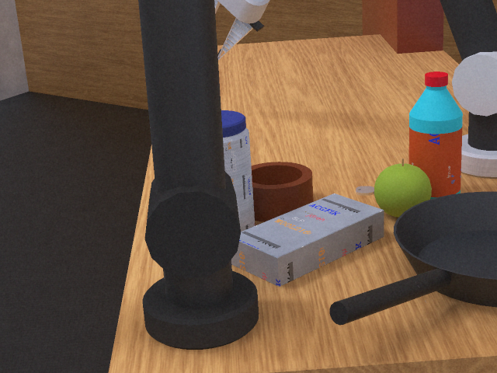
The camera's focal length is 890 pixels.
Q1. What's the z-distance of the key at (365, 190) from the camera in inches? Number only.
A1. 49.4

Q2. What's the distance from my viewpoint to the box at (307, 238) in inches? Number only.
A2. 40.8

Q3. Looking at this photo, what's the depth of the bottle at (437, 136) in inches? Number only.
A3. 45.5

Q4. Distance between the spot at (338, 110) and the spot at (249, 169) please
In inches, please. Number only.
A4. 21.7

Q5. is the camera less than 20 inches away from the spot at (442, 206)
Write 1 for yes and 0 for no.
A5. 0

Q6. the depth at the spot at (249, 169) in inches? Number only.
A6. 44.2

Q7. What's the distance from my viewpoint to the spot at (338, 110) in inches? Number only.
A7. 64.4

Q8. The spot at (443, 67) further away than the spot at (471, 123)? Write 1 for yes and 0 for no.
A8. 1

